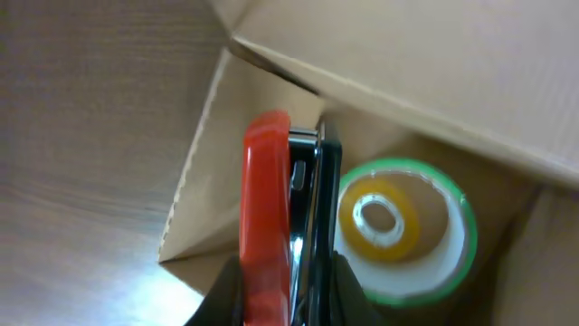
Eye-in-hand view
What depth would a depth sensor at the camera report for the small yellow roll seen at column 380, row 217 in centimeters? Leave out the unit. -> 22.7
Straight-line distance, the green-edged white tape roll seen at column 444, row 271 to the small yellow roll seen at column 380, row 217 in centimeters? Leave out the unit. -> 6.1
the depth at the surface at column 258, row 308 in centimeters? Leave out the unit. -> 7.2
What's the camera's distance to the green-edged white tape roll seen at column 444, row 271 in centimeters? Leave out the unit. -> 17.5
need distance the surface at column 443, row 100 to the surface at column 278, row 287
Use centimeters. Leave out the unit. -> 10.0
